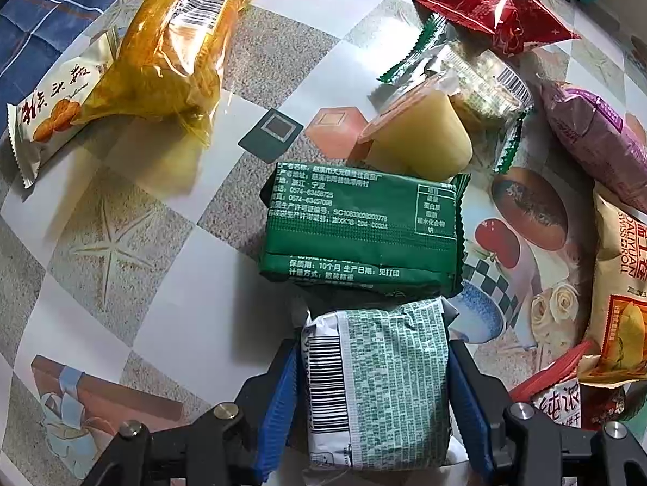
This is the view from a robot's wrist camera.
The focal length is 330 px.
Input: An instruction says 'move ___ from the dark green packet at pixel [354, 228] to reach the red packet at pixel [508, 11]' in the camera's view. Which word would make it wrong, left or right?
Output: Left.
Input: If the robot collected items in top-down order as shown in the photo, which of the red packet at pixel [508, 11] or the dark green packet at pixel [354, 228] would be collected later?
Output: The dark green packet.
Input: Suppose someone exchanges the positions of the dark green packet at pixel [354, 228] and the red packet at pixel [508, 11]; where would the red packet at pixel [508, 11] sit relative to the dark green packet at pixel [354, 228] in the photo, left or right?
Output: Left.
